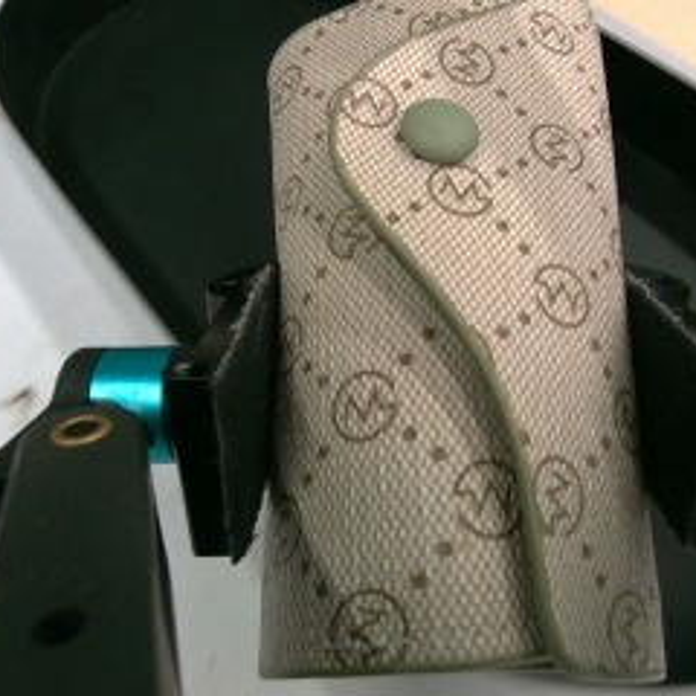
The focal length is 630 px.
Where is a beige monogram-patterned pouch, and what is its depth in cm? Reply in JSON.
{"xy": [462, 535], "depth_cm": 7.8}
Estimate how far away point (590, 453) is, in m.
0.09
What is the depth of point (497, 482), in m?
0.08
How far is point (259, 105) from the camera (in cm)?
21.6
